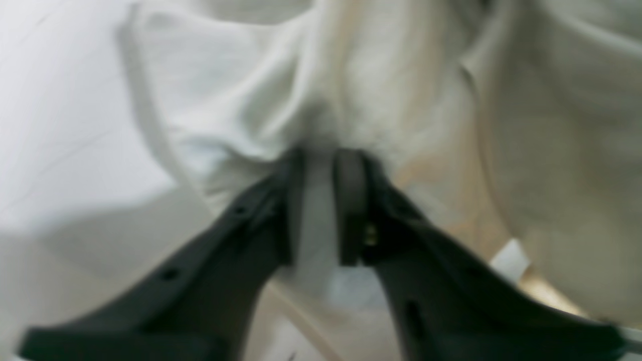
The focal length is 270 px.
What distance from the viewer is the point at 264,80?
108 millimetres

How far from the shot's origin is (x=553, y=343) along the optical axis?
41 mm

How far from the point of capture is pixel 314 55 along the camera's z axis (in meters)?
0.11

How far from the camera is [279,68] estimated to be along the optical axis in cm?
11.0

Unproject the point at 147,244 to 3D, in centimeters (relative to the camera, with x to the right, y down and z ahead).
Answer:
(-6.6, 2.3, 10.0)

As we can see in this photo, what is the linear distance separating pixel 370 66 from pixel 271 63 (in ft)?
0.14

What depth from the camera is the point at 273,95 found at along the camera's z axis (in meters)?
0.11

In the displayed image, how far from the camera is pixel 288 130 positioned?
4.40 inches

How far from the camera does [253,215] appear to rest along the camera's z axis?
0.08 metres

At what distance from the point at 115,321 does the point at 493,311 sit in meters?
0.07

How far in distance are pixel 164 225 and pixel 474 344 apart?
4.06 inches

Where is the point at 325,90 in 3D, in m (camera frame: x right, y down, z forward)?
(0.000, -0.038, 0.112)

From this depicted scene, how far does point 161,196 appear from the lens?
0.331 feet

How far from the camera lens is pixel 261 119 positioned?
0.11 metres

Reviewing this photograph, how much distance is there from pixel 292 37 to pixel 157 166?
7.3cm

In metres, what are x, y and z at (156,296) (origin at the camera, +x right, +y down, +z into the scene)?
(-0.034, 0.023, 0.054)
